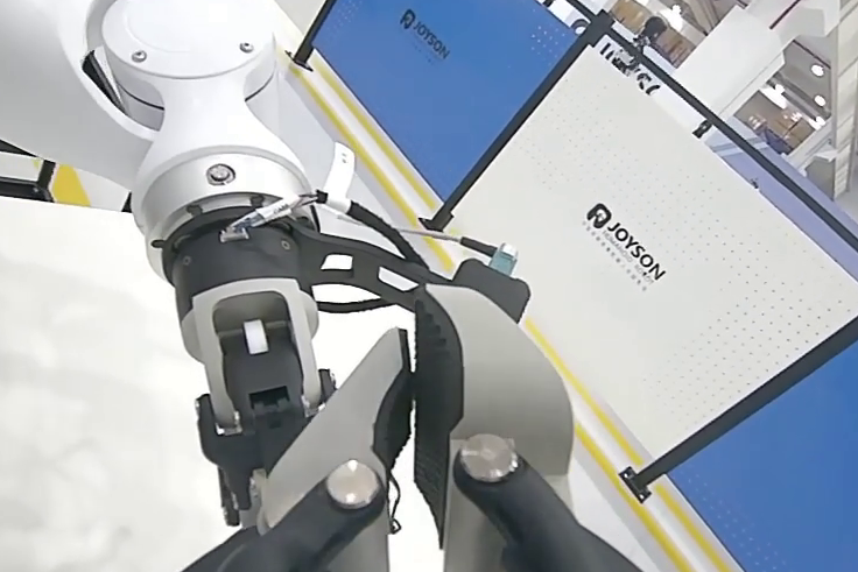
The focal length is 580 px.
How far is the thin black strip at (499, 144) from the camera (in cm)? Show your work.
Physical size ≈ 77.7 cm
Edges: (431, 229), (607, 13)
Size in pixels = √((607 − 431)² + (229 − 13)²) = 279 px
Distance = focal length × physical size / size in pixels = 580 × 77.7 / 279 = 161.5 cm
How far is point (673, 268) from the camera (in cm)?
145.1
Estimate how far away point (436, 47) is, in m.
1.843
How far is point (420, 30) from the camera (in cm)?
186.2
